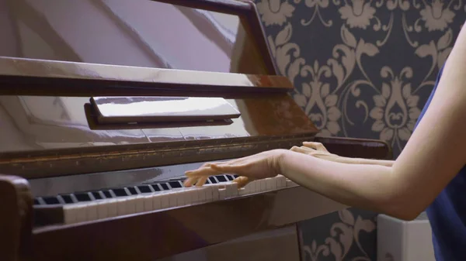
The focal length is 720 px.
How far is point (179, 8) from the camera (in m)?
2.222
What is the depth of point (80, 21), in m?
1.923
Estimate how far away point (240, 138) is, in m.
2.002
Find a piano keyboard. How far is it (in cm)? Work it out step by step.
Position in the image: (153, 196)
Opposite edges: (34, 203), (293, 182)
Size in pixels = √((293 - 34)² + (203 - 182)²) = 260 px
True size ≈ 55.0 cm
Depth = focal length × true size / size in pixels = 720 × 55.0 / 260 = 152.3 cm
